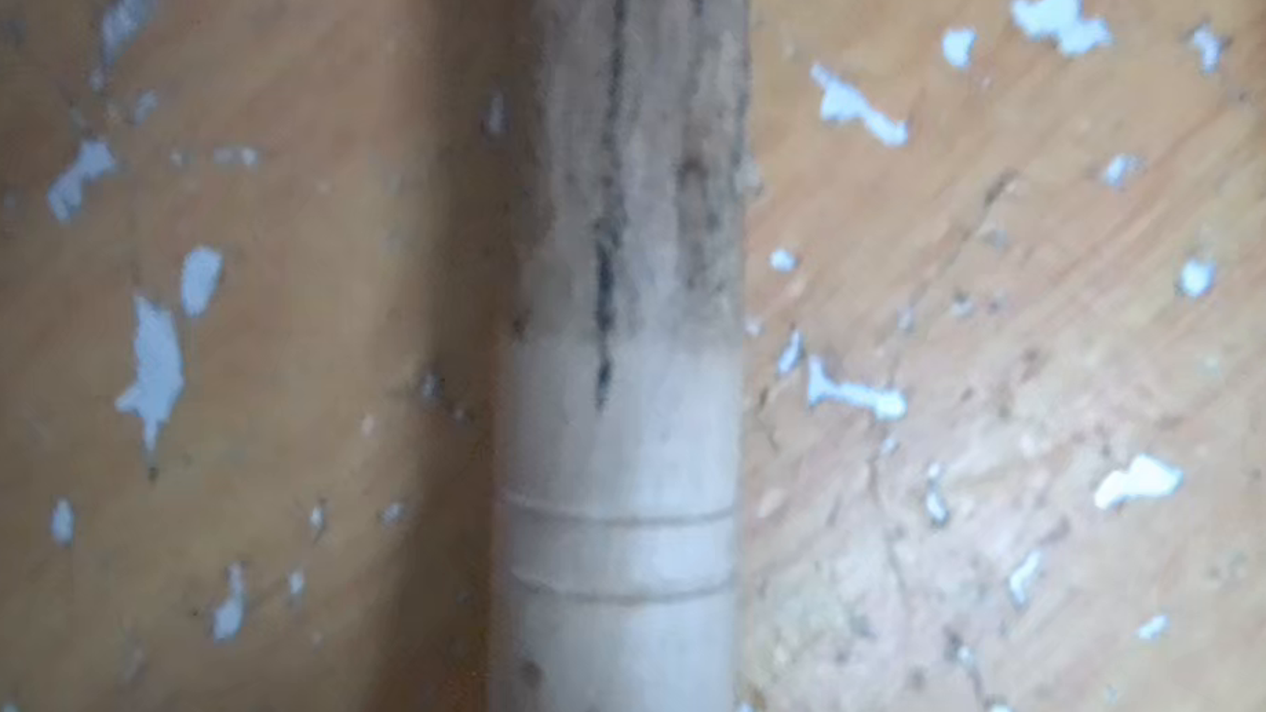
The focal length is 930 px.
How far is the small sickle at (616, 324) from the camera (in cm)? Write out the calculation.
Physical span ≈ 2.0 cm
Opposite edges: (509, 322), (741, 328)
Span in the image = √((741 − 509)² + (328 − 322)²) = 232 px
Distance = focal length × physical span / span in the image = 930 × 2.0 / 232 = 8.0 cm
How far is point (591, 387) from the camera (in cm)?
7.9
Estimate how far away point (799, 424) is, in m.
0.10
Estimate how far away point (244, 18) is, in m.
0.10
